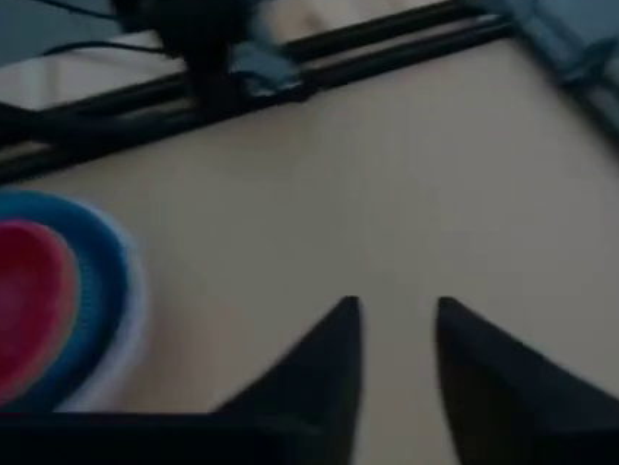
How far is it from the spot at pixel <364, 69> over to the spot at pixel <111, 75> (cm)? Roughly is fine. about 29 centimeters
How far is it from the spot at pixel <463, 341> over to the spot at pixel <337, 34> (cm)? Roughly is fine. about 56 centimeters
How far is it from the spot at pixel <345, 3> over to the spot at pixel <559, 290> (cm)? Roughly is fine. about 45 centimeters
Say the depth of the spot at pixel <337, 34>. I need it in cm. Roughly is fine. about 58 centimeters
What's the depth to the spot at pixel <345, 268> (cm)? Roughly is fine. about 43 centimeters
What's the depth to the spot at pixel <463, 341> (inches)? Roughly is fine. about 3 inches
